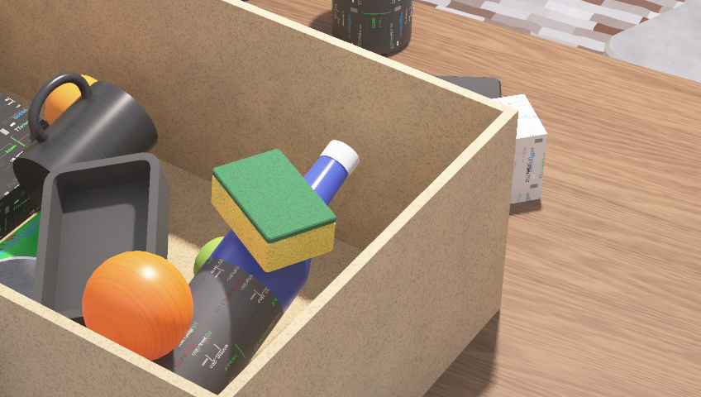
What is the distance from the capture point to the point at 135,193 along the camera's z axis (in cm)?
144.8

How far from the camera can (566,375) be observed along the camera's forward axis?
4.856 ft

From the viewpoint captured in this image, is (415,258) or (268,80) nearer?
(415,258)

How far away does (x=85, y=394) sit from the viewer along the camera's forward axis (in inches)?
48.62

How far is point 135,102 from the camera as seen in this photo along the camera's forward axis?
5.007ft

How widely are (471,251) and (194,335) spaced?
0.25 metres

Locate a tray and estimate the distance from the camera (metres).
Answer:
[97,223], 1.437 metres

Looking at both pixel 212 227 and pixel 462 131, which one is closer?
pixel 462 131

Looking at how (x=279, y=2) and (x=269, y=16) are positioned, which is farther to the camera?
(x=279, y=2)

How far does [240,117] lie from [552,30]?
5.879 ft

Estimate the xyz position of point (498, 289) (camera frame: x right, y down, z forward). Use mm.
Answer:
(130, 80, 1521)

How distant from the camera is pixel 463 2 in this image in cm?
336.9

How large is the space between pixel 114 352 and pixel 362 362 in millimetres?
220

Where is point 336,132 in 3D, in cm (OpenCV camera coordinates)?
(-1.3, -5.8, 152.9)

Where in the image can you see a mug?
(82, 131)

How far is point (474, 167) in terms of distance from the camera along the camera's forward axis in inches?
53.79

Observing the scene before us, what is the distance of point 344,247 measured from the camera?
5.243ft

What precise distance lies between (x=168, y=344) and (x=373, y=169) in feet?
1.05

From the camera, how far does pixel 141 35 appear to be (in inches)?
63.33
